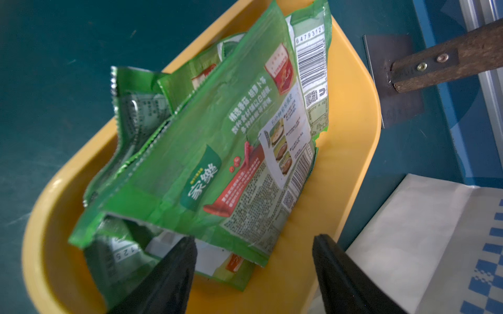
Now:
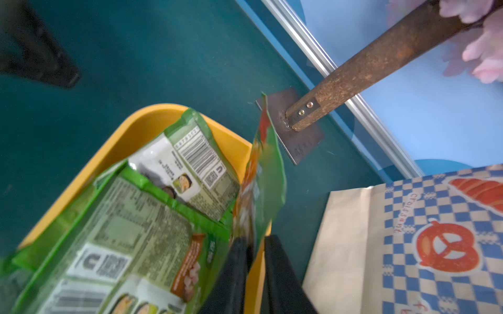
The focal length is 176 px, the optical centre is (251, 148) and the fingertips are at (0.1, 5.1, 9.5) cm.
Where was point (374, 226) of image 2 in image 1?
[469, 228]
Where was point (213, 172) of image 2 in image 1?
[315, 91]
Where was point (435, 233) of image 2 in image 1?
out of view
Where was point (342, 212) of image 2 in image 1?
[421, 198]
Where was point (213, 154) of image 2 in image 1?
[324, 70]
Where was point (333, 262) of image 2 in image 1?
[396, 239]
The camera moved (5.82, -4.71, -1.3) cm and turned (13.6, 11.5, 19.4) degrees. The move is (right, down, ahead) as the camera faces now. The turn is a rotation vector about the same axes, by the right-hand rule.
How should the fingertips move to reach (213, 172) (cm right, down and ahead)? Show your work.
Same point in image 1: (315, 91)
Lens distortion: small
Without the rotation = (315, 91) rotated by (-13.6, -11.5, -19.4) degrees = (262, 125)
Shift in x = 262 - 213 = 49 px
Pixels from centre = 262 - 251 = 11 px
Depth = (focal length * move right - pixels from centre * move ahead) / shift = (176 * 5.82 - 11 * (-1.3)) / 49 = (1024.32 - (-14.3)) / 49 = 1038.62 / 49 = 21.2 cm
Right of the camera: about -4.6 cm
Down from the camera: about 2.6 cm
Offset = (right, down, depth) - fingertips = (-4.6, 2.6, 21.2) - (0.1, 5.1, 9.5) = (-4.7, -2.5, 11.7) cm
Between the fingers? no
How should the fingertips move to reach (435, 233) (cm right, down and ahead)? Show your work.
Same point in image 1: out of view, so can't triangulate
Estimated depth: about 18.5 cm
Right of the camera: about 19.4 cm
Down from the camera: about 8.4 cm
Offset = (right, down, depth) - fingertips = (19.4, 8.4, 18.5) - (0.1, 5.1, 9.5) = (19.3, 3.3, 9.0) cm
Between the fingers? no
